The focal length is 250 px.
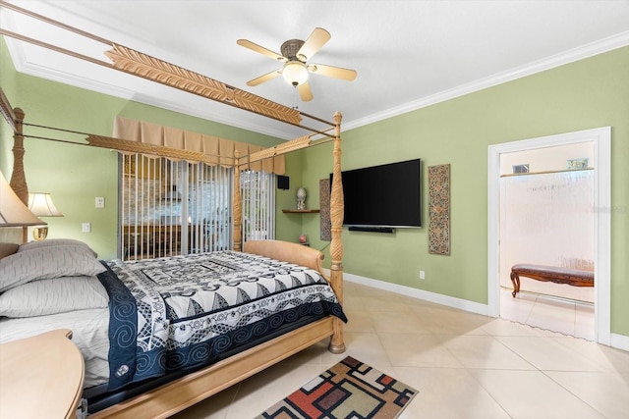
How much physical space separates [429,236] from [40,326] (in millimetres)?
3628

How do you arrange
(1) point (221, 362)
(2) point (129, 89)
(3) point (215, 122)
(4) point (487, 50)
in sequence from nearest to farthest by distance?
(1) point (221, 362) < (4) point (487, 50) < (2) point (129, 89) < (3) point (215, 122)

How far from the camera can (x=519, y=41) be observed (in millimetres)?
2326

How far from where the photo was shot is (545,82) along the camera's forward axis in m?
2.62

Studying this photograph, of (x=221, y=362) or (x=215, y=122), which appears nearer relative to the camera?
(x=221, y=362)

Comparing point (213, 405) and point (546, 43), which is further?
point (546, 43)

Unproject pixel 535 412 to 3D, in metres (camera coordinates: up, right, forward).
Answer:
(-1.24, 1.34, 1.54)

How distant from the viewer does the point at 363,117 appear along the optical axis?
13.6 feet

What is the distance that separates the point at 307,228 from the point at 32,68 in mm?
4154

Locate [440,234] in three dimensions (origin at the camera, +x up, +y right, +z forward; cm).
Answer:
(-32, 167, 334)

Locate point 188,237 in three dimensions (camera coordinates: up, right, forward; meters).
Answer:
(-0.41, -1.82, 3.66)

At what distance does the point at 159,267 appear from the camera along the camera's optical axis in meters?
2.23

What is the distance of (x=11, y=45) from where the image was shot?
2279mm

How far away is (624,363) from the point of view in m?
2.02

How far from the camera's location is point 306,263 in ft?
7.63

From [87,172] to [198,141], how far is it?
4.35 feet

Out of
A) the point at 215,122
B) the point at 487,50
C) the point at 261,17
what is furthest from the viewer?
the point at 215,122

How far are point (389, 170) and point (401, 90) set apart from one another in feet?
3.56

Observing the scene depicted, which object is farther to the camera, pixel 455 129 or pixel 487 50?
pixel 455 129

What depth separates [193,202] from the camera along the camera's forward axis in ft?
12.2

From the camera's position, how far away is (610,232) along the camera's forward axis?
228 centimetres

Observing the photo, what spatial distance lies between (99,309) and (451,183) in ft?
11.7

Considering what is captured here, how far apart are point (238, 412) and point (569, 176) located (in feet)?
15.8
